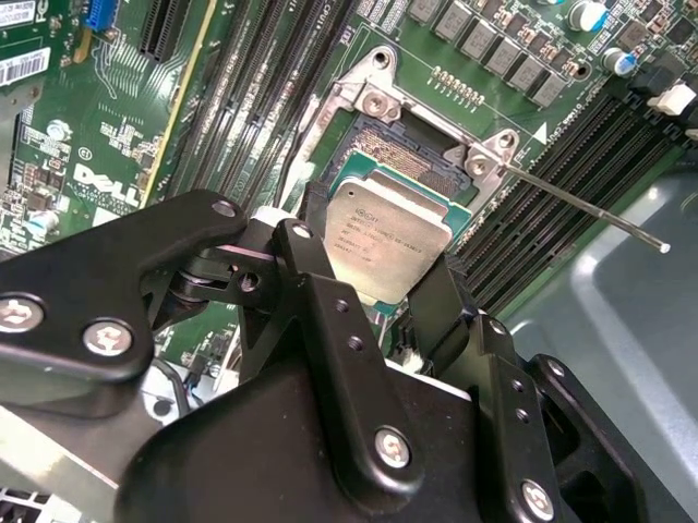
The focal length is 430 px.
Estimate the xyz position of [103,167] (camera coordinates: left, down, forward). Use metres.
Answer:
(0.098, -0.037, 0.172)

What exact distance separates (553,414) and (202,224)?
0.10 m

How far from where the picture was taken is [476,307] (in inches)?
5.22

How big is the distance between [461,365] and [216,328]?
14.6cm

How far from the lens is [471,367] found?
0.11 m

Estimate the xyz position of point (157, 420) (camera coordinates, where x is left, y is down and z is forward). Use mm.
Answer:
(29, 24, 64)

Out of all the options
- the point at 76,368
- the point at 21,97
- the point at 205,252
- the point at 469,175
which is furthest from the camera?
the point at 469,175

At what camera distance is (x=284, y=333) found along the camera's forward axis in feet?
0.31

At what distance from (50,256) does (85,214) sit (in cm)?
13.3

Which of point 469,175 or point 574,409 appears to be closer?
point 574,409

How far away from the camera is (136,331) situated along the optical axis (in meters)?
0.07

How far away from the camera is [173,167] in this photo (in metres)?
0.16

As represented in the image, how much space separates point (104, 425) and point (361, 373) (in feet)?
0.13

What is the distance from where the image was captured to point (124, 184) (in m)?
0.18

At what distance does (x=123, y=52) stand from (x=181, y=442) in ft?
0.47

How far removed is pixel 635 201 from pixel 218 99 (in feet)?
0.56

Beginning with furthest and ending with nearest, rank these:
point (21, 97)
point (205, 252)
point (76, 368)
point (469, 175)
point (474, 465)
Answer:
point (469, 175) → point (21, 97) → point (205, 252) → point (474, 465) → point (76, 368)

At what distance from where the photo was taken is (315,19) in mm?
140

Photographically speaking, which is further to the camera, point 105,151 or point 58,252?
point 105,151

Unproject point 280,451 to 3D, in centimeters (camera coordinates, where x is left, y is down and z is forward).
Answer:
(0.9, 2.8, 6.1)

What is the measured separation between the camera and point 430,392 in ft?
0.29

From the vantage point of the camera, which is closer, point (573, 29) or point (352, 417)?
point (352, 417)

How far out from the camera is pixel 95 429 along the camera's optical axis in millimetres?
59
